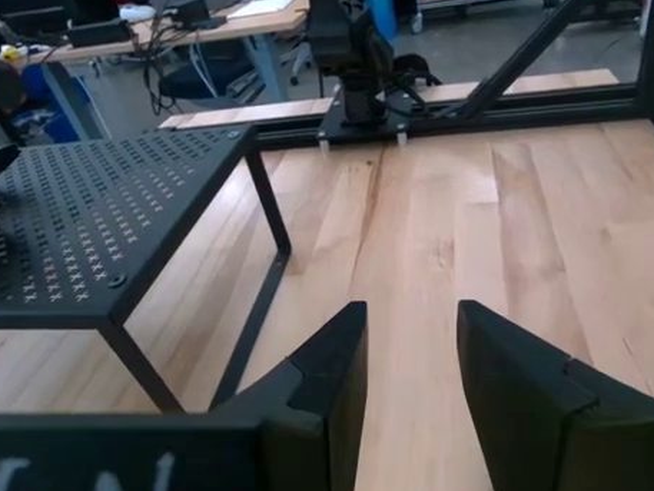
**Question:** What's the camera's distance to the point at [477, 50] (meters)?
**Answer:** Close to 3.324 meters.

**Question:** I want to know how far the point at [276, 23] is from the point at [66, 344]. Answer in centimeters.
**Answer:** Roughly 165.5 centimeters.

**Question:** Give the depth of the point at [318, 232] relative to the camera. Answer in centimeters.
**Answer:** Maybe 49.7 centimeters.

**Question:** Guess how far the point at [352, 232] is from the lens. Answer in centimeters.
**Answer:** It's roughly 48.4 centimeters from the lens.

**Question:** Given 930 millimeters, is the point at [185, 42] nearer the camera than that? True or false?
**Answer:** False

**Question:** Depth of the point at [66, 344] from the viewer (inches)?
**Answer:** About 17.4 inches from the camera.

